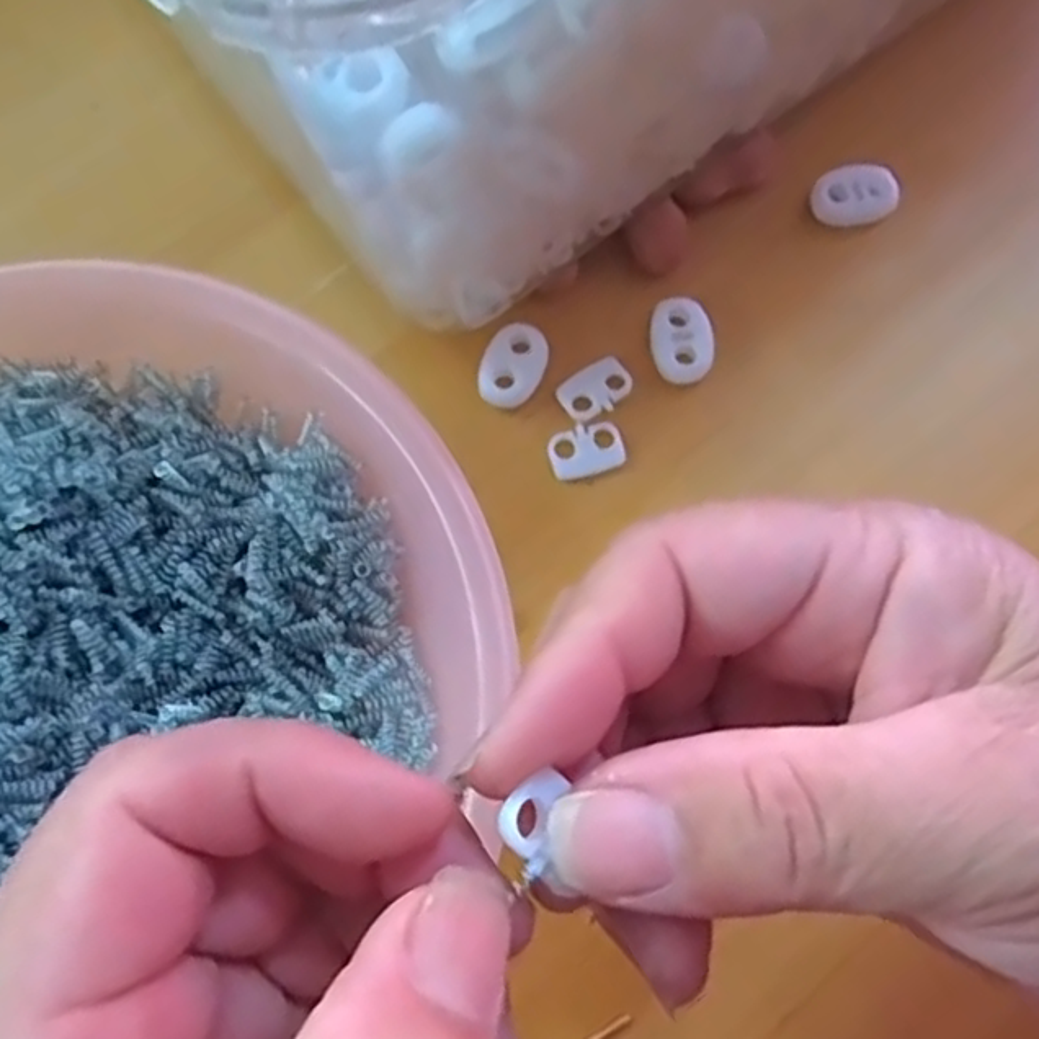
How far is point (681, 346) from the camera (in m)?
0.24
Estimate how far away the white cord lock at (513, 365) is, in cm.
24.1
